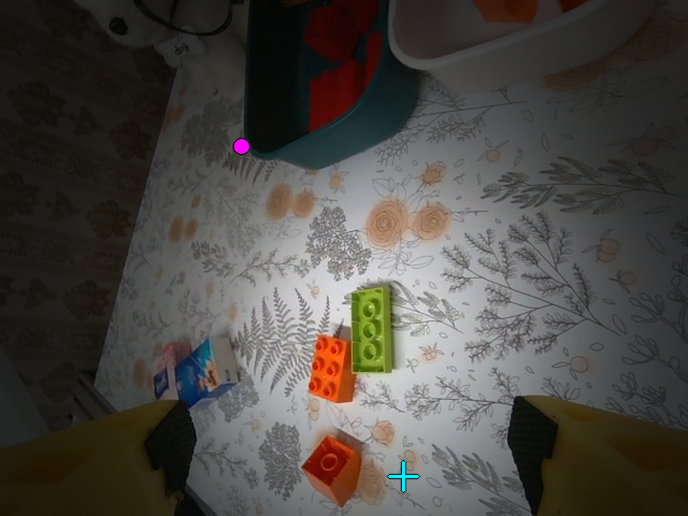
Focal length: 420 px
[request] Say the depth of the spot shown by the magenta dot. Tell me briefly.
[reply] About 51.4cm from the camera.
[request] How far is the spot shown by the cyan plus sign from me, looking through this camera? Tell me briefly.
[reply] Maybe 29.3cm.
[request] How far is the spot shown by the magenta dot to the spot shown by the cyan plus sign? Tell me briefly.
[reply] Somewhere around 40.2cm.
